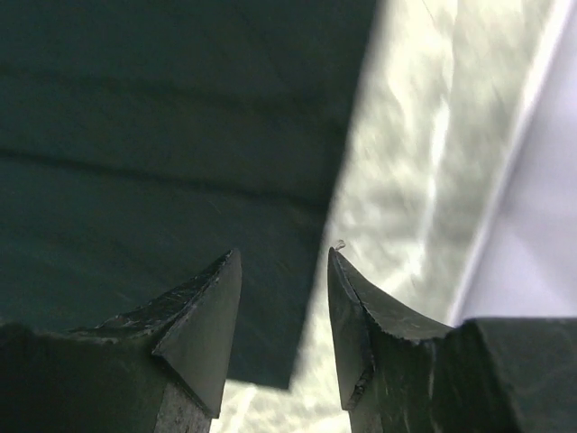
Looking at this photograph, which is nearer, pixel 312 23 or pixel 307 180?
pixel 312 23

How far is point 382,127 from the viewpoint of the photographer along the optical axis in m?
0.19

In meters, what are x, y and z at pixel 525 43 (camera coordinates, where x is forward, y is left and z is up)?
(0.175, -0.114, 0.085)

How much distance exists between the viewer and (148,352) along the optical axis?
2.29 inches

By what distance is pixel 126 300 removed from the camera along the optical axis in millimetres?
223

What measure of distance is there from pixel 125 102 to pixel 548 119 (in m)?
0.22

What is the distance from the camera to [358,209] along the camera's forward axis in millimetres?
205

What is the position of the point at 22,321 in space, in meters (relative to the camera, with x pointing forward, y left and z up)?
(0.229, 0.179, -0.070)

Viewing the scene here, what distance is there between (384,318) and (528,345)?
0.05 m

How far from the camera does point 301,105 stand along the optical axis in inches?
7.09

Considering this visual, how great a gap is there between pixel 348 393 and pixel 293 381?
0.18m

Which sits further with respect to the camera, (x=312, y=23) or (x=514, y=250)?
(x=514, y=250)

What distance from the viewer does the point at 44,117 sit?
184 millimetres

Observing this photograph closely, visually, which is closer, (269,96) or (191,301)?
(191,301)

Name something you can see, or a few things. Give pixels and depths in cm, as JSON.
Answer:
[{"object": "pale wall", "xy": [541, 225], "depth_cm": 19.6}, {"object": "t-shirt", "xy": [162, 135], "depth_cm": 18.6}]

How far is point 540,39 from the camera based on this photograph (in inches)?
6.84

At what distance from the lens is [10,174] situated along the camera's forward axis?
7.68 inches

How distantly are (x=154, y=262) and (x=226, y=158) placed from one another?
0.260ft
